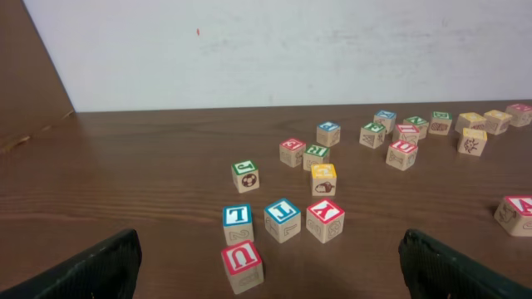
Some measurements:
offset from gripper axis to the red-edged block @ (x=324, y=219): 5.9 cm right, 11.6 cm down.
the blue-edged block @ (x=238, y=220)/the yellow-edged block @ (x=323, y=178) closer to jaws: The blue-edged block.
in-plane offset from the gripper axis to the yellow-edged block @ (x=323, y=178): 7.0 cm right, 10.9 cm down.
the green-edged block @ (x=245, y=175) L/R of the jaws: Left.
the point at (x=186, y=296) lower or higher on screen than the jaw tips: Lower.
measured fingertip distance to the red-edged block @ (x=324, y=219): 19.8 cm.
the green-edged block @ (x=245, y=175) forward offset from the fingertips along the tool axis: 23.4 cm.
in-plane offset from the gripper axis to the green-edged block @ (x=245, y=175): 2.9 cm left, 11.6 cm down.
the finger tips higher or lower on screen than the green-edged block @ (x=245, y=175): Lower.
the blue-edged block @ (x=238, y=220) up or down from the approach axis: Down.
